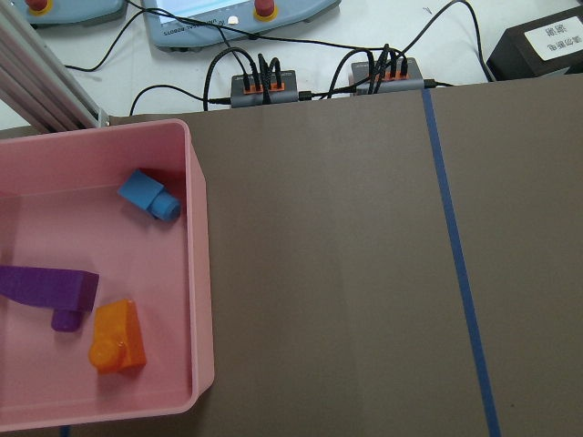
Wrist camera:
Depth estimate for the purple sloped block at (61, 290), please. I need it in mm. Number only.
397
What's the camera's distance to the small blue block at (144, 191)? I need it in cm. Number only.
42.8
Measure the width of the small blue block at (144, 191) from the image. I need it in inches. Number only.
1.2
